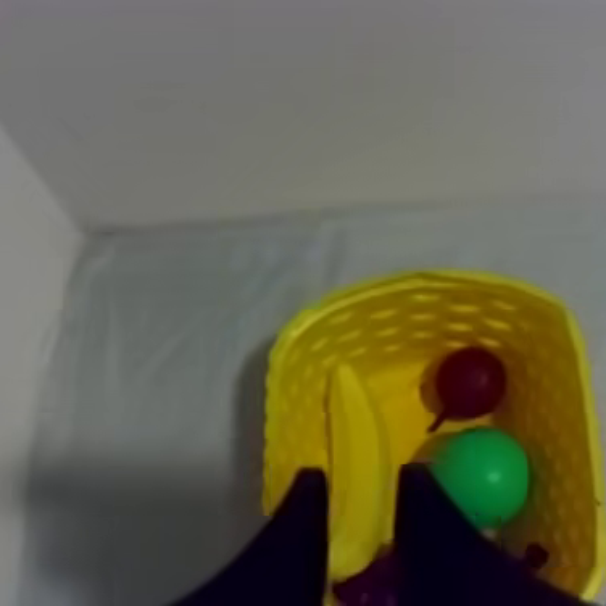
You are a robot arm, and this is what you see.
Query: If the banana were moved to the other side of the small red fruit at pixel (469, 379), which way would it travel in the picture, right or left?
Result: right
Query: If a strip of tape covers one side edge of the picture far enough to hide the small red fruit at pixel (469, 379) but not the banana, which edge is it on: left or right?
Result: right
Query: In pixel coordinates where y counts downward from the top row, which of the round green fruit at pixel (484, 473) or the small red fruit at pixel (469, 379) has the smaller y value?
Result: the small red fruit
